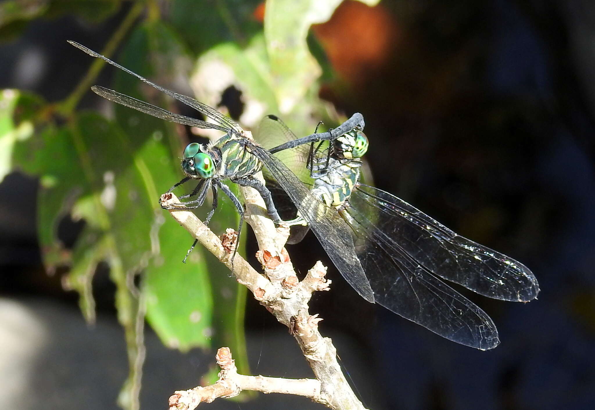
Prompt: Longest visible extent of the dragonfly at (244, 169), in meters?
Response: 0.067m.

